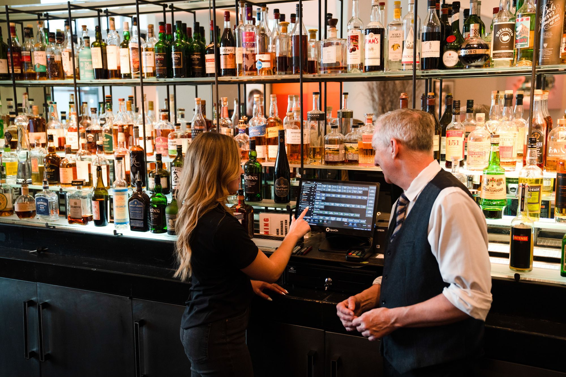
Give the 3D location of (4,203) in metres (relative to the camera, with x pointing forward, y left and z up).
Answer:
(3.38, 1.93, -0.10)

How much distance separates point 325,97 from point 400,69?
0.65m

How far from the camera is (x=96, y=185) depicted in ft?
10.1

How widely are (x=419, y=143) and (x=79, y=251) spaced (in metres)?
2.31

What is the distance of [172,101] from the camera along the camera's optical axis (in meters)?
3.46

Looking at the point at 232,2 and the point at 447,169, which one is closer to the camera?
the point at 447,169

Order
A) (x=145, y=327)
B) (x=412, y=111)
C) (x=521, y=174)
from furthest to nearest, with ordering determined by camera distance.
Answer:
(x=145, y=327) > (x=521, y=174) > (x=412, y=111)

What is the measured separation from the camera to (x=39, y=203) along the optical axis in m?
3.20

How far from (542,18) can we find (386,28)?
2.37 ft

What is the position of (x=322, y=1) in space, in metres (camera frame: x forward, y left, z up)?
(6.10, -0.49, 2.33)

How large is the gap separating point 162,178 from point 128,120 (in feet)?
1.94

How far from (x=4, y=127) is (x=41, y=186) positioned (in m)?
0.64

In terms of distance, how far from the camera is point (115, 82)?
2979mm

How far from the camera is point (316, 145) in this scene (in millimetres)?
2695

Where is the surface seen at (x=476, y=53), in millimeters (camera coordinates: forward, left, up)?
(2150, -853, 593)

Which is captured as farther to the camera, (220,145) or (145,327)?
(145,327)

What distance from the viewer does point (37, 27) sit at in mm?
3988

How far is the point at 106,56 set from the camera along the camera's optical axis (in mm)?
3061

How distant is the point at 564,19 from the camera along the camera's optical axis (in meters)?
2.00

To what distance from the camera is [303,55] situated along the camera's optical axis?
100.0 inches

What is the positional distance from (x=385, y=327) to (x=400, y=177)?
50cm

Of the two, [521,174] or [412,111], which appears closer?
[412,111]

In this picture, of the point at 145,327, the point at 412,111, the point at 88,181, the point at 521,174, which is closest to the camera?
the point at 412,111
